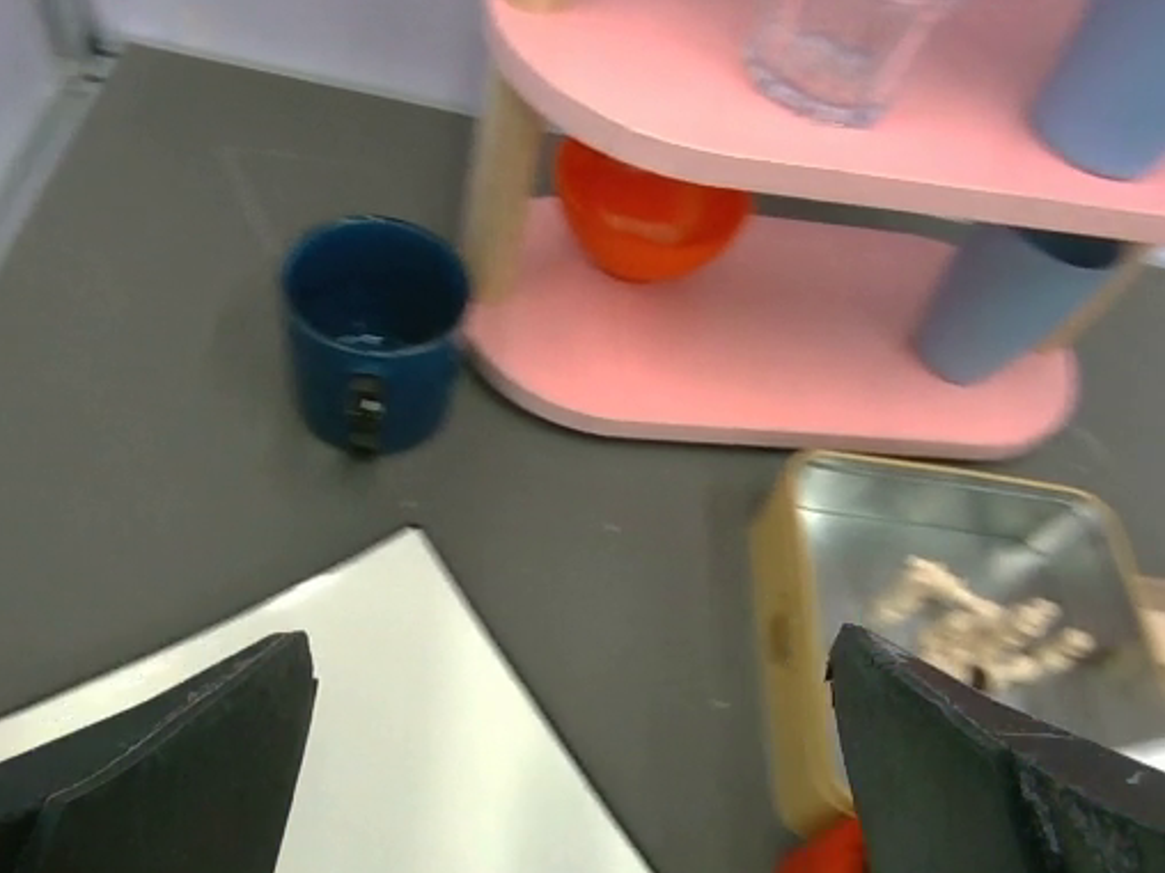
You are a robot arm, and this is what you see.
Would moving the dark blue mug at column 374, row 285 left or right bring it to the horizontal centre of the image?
right
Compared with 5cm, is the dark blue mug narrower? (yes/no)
no
